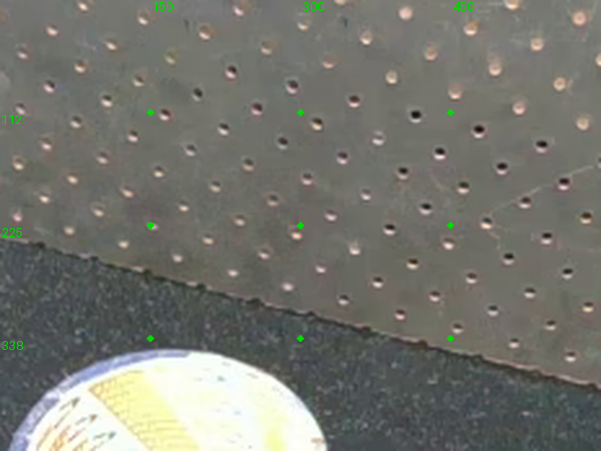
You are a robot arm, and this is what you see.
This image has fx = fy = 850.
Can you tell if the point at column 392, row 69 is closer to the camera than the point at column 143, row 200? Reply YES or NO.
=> YES
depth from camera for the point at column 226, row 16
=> roughly 338 mm
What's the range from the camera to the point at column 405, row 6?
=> roughly 318 mm
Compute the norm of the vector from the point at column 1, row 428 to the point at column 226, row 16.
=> roughly 174 mm
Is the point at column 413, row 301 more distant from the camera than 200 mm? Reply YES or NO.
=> YES
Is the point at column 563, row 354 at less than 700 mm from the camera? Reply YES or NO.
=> YES
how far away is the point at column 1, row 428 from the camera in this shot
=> roughly 308 mm
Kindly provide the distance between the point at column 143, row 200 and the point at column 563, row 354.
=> roughly 196 mm
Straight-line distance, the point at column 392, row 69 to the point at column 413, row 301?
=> roughly 103 mm
